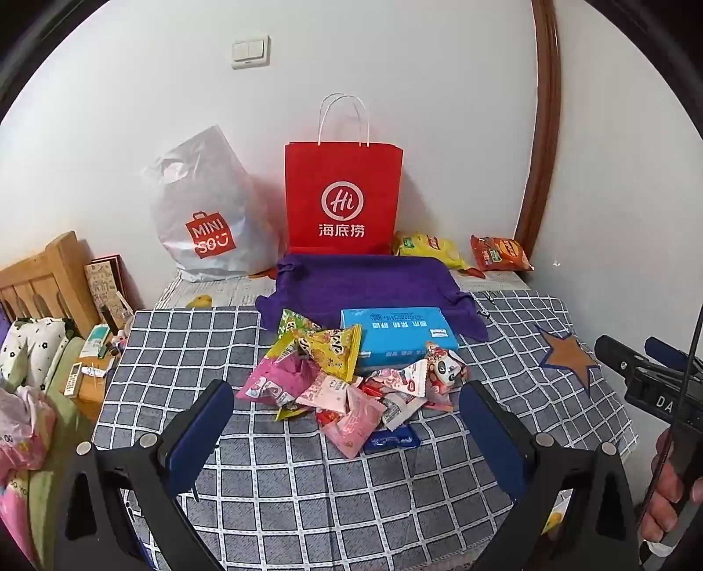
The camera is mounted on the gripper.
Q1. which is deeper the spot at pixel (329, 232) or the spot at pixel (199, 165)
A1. It's the spot at pixel (329, 232).

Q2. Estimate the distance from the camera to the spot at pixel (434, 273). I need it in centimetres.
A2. Roughly 56.7 cm from the viewpoint.

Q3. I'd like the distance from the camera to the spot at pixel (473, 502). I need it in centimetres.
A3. Around 21.8 cm.

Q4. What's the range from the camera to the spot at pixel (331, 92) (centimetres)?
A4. Its depth is about 47.1 cm.

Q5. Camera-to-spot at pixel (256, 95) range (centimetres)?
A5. It's roughly 45.0 cm from the lens.

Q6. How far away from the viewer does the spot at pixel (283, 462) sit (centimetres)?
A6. 25.5 cm from the camera.

